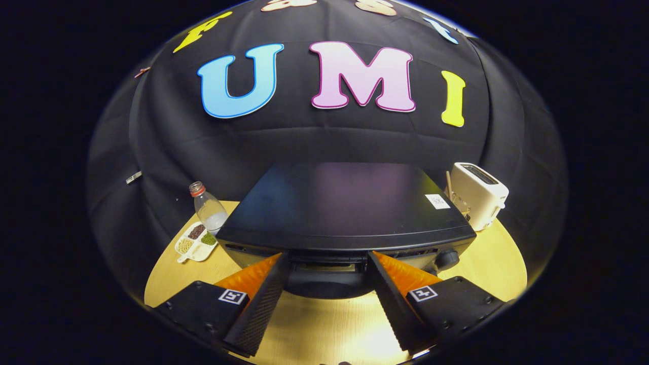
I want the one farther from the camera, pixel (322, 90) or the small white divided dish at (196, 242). Pixel (322, 90) is farther.
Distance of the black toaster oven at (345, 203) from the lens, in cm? 19.6 cm.
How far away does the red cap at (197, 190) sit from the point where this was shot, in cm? I'd estimate 21.4 cm.
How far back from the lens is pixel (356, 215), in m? Close to 0.175 m.
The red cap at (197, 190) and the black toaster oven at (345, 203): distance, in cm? 24.8 cm or so.
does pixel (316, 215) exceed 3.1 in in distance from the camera Yes.
